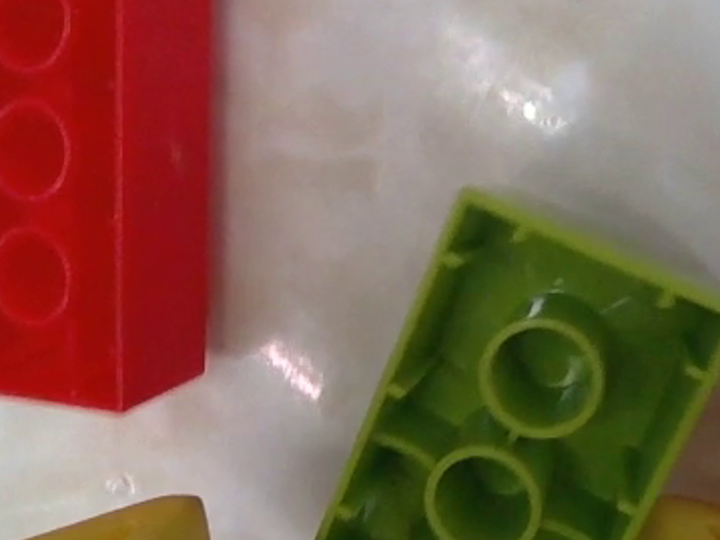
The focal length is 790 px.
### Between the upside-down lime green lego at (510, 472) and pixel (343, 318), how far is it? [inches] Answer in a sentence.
The real-world distance between pixel (343, 318) and the upside-down lime green lego at (510, 472) is approximately 1.4in.

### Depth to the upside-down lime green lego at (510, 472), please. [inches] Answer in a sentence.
Seen from the camera, the upside-down lime green lego at (510, 472) lies at a depth of 3.6in.

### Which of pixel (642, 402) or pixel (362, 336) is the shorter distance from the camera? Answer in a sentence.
Between pixel (642, 402) and pixel (362, 336), the one that comes first in depth is pixel (642, 402).

